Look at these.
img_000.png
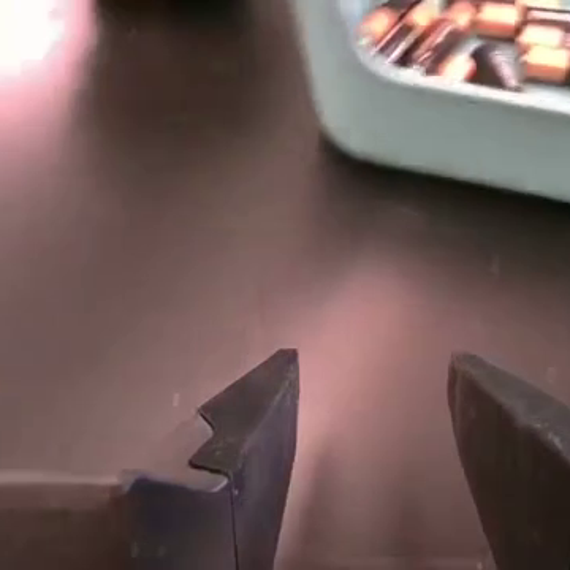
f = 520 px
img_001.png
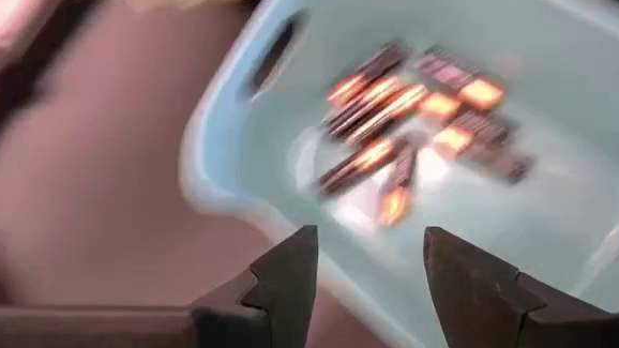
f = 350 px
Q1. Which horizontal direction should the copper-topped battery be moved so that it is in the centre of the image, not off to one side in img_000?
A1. left

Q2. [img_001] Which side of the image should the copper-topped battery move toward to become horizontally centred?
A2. left

